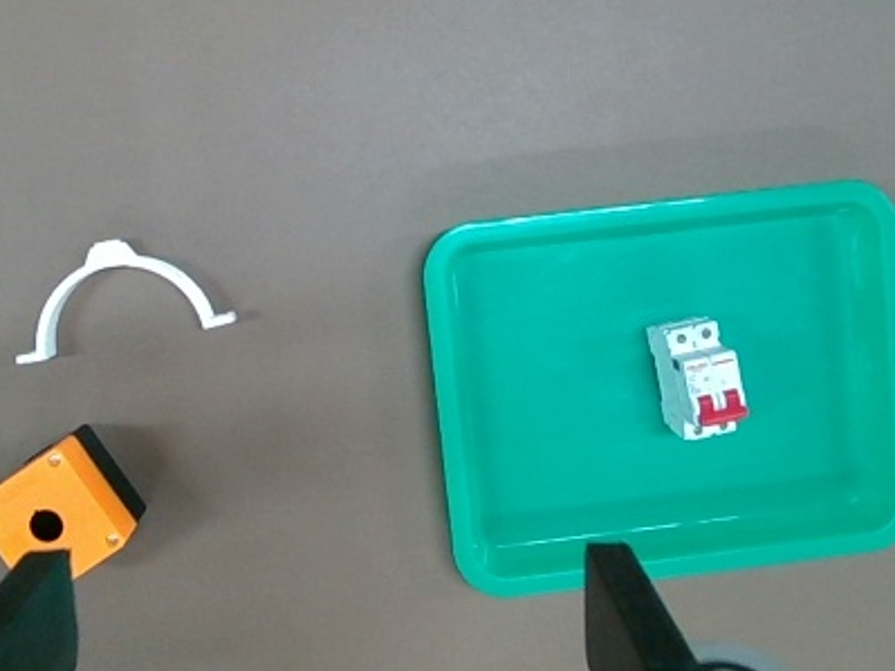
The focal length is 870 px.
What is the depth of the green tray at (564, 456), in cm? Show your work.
True size ≈ 26.5 cm
Edge pixels: (655, 201), (697, 574)
Size in pixels = √((697 − 655)² + (574 − 201)²) = 375 px
Distance = focal length × true size ÷ size in pixels = 870 × 26.5 ÷ 375 = 61.5 cm
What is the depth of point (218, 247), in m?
0.61
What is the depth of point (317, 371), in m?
0.62
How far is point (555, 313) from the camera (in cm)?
62.1
